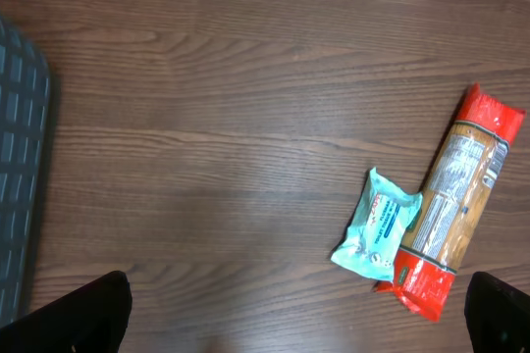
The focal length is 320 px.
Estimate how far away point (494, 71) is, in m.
0.45
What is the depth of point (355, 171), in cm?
42.0
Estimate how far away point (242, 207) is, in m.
0.40
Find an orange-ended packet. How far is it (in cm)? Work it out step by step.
Location: (486, 126)
Edges: (406, 306), (500, 102)
Size in the image = sqrt((500 - 406)^2 + (306 - 102)^2) = 225 px
Physical size ≈ 29.0 cm
Distance from the camera = focal length * physical size / size in the image = 320 * 29.0 / 225 = 41.2 cm
